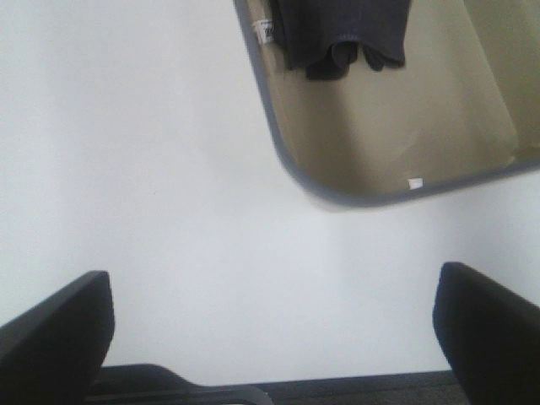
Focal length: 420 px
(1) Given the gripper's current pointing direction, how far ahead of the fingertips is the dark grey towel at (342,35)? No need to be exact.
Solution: 12in
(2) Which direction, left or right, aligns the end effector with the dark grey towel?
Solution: right
